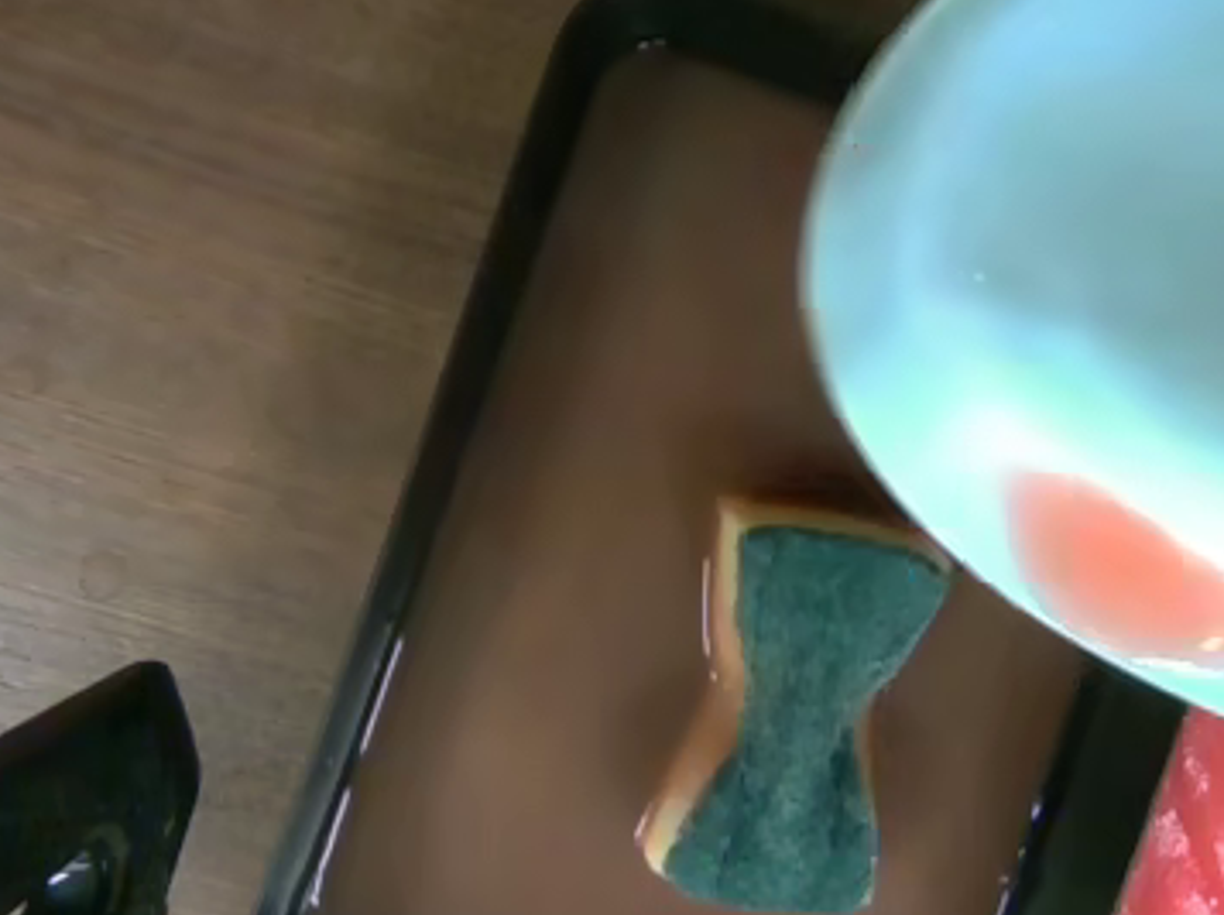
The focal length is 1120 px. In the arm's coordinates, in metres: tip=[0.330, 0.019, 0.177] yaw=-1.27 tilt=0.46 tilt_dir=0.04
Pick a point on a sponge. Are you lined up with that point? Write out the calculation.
Sponge: pixel (797, 714)
Going straight down, the gripper lands at: (651, 453)
Error right in the image ≈ 0.033 m
Error up in the image ≈ -0.058 m
Image right, in the arm's axes = (cos(yaw), sin(yaw)) = (cos(-1.27), sin(-1.27)) = (0.296, -0.955)
Image up, in the arm's axes = (-sin(yaw), cos(yaw)) = (0.955, 0.296)
Move = error right · image right + error up · image up = 0.033 · (0.296, -0.955) + (-0.058) · (0.955, 0.296) = (-0.046, -0.049) m
New position = tip + move = (0.330, 0.019) + (-0.046, -0.049) = (0.284, -0.030) m
Length of the move = √((-0.046)² + (-0.049)²) = 0.067 m
Lined up (within 0.02 m)? 0.067 ≥ 0.02, so no
